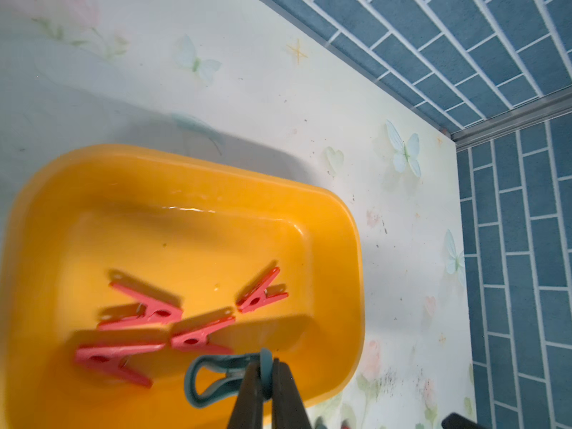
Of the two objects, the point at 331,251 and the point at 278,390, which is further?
the point at 331,251

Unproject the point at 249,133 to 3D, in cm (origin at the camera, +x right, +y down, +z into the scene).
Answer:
(-4.1, -8.0, 26.0)

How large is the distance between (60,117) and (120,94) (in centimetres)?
4.6

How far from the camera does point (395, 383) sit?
34.7 centimetres

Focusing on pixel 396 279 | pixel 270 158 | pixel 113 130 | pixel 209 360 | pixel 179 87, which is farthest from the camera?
pixel 396 279

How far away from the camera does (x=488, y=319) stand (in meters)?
0.53

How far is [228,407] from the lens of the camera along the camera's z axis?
165 mm

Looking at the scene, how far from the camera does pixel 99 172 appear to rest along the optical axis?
0.14 m

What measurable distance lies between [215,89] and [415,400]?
48.7 cm

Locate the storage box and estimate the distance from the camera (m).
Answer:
[191, 241], 0.203 m

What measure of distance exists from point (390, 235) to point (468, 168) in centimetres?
37.1

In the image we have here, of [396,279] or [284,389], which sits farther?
[396,279]

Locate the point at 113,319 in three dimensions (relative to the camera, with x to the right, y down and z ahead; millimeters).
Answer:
(-126, 71, 161)

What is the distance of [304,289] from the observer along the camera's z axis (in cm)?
26.7

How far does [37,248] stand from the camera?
121 mm

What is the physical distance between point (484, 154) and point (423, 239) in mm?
305

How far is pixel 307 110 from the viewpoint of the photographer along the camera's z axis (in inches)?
12.53

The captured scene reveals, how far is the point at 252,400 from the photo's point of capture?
6.8 cm
